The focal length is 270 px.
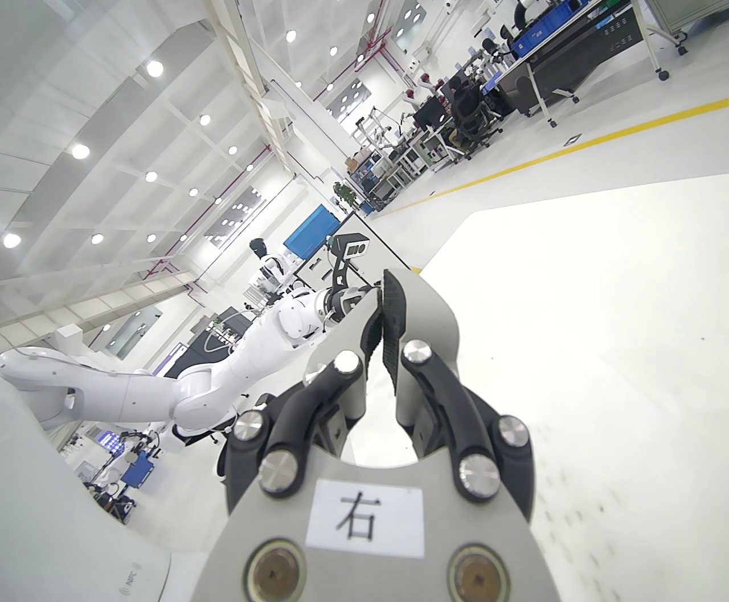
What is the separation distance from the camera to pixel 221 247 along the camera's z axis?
5872mm

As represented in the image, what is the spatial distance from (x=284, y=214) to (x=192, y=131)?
2.268 m

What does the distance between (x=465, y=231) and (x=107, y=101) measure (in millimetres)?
3842

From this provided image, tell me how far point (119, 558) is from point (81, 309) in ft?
19.965

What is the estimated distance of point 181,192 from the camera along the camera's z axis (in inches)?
190.66

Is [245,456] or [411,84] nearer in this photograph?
[245,456]

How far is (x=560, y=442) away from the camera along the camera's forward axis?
23.6 cm

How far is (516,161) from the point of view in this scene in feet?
9.107

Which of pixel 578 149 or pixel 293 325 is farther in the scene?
pixel 578 149

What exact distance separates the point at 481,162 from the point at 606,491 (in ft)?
13.748

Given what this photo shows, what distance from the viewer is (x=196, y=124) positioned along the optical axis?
13.005ft

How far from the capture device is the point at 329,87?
567.6cm

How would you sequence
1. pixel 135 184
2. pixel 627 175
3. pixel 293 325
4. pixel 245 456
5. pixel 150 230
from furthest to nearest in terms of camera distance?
pixel 150 230 → pixel 135 184 → pixel 627 175 → pixel 293 325 → pixel 245 456

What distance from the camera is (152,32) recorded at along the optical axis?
238.4 centimetres

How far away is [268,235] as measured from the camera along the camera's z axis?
589.4 cm

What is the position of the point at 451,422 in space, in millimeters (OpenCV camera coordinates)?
(22, 36, 70)

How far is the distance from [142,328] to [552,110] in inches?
297.16

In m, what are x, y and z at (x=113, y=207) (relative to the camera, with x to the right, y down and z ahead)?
(-3.640, -1.100, 3.734)

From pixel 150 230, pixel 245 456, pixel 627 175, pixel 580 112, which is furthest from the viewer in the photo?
pixel 150 230

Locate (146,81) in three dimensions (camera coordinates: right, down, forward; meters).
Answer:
(-2.397, -2.208, 2.774)

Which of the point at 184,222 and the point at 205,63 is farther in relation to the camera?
the point at 184,222

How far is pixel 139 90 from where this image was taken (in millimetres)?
2767

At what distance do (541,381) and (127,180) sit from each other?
5.090 m
